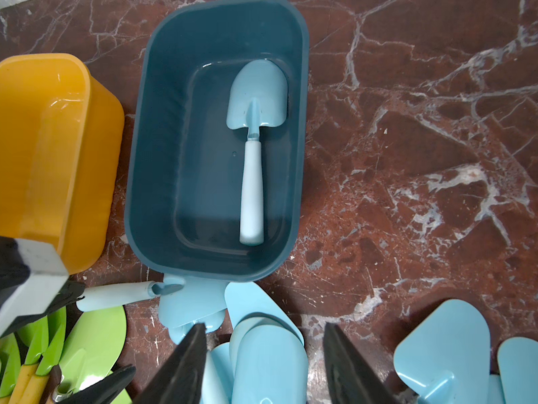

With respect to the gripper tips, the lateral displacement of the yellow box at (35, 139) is 333 millimeters to the left.
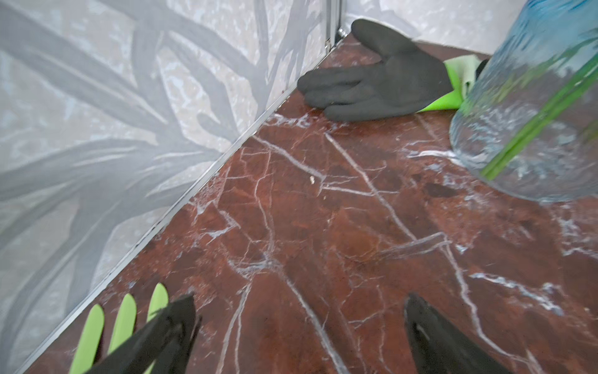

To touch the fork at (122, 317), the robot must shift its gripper 142 millimeters to the left, 77 millimeters down and 44 millimeters forward.
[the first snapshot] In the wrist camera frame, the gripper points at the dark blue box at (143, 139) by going up.
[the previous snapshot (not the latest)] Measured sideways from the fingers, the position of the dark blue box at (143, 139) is 124 millimeters to the left.
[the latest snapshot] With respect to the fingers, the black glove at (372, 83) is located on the right.
